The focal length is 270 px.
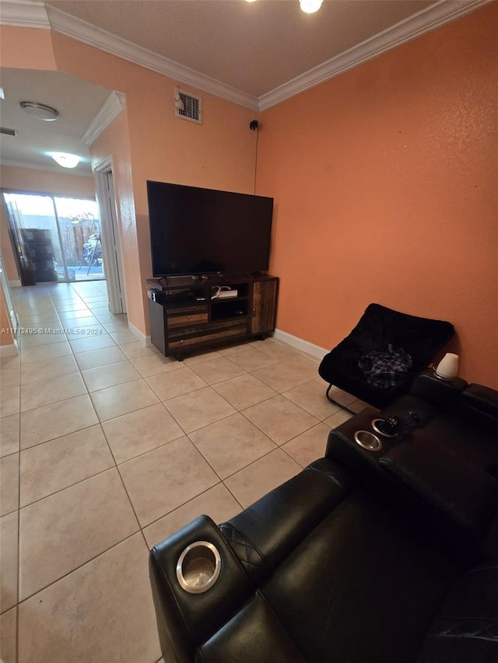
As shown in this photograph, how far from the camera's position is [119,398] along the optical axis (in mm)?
2195

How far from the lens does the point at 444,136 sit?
1859 mm

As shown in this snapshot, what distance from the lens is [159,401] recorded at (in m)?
2.18

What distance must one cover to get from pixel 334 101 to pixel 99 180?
3012mm

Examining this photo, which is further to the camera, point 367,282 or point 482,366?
point 367,282

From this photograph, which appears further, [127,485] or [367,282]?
[367,282]

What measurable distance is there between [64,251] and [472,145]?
24.9ft

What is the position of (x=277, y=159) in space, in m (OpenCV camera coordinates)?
(0.32, -1.96, 3.06)

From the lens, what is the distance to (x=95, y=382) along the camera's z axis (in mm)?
2402

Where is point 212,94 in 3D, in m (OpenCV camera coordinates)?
(-0.38, -2.48, 2.80)

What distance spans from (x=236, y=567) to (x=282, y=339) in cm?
290

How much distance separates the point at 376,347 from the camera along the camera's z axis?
220 centimetres

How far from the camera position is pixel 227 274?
3.10 metres

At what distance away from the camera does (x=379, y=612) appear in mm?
665

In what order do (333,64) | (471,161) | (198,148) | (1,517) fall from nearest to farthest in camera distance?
(1,517), (471,161), (333,64), (198,148)

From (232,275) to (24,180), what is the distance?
5.59 m

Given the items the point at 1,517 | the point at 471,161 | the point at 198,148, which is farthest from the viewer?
the point at 198,148

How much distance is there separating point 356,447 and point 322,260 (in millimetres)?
2160

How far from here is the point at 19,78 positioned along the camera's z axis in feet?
7.54

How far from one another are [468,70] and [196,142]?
2290 mm

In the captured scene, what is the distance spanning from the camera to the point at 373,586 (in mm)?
716

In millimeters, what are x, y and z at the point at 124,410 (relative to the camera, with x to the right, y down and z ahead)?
(-949, 607, 2053)

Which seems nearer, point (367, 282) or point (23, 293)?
point (367, 282)
